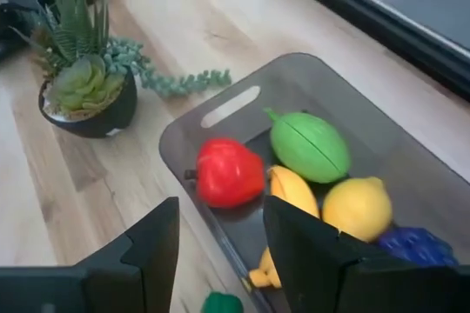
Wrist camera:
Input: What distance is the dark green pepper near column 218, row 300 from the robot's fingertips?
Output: 126 mm.
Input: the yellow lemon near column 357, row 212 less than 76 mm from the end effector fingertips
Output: No.
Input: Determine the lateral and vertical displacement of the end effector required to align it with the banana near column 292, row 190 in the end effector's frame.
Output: Right by 64 mm, then down by 45 mm.
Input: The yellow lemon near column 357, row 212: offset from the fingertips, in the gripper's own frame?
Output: Right by 103 mm, then down by 49 mm, then forward by 75 mm.
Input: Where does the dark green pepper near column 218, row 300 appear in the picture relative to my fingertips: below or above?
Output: Below.
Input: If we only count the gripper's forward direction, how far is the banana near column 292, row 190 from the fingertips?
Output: 101 mm.
